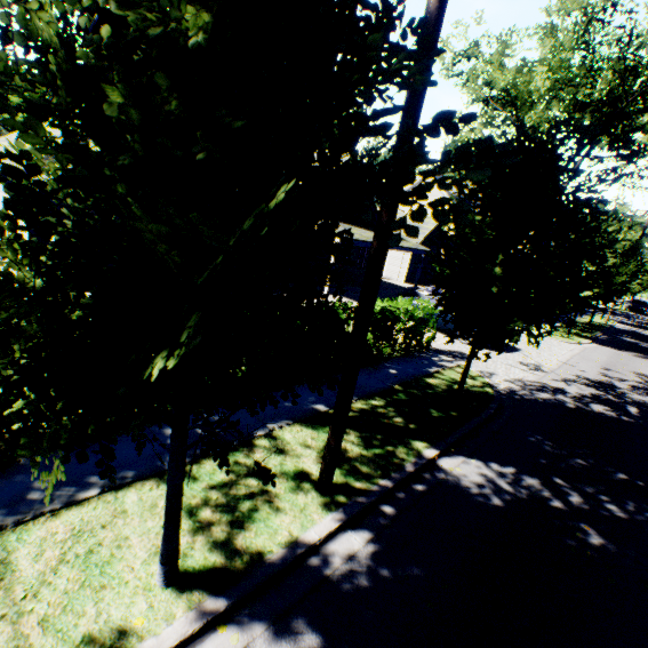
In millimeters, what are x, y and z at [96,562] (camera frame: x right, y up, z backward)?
(-2352, -2466, -3765)

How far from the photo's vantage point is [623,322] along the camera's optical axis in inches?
1338

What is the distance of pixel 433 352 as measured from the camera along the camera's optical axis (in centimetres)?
1323

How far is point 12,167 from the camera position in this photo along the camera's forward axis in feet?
3.84

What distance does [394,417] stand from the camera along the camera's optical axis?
8.01 metres

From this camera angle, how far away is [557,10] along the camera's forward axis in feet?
49.9

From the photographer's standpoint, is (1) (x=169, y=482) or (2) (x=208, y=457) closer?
(1) (x=169, y=482)

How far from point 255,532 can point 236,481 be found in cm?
89

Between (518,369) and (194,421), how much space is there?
1325 cm

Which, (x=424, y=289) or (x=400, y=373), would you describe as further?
(x=424, y=289)

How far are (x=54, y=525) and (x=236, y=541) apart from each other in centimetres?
202

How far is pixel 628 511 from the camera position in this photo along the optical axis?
21.9ft

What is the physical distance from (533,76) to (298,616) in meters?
21.1

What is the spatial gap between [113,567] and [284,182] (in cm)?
416

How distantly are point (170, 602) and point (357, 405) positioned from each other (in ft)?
17.2

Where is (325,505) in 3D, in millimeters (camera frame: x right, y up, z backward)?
(12, -2546, -5167)

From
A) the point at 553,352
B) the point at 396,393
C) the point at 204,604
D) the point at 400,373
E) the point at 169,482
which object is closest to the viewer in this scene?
the point at 169,482

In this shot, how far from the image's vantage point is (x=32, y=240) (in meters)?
1.96

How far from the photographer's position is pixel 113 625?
3.28m

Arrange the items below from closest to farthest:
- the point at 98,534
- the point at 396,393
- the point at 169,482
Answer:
the point at 169,482
the point at 98,534
the point at 396,393

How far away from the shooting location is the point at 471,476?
22.1ft

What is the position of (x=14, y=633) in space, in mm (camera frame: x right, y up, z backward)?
(-2617, -2614, -3072)

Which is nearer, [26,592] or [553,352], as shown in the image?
[26,592]
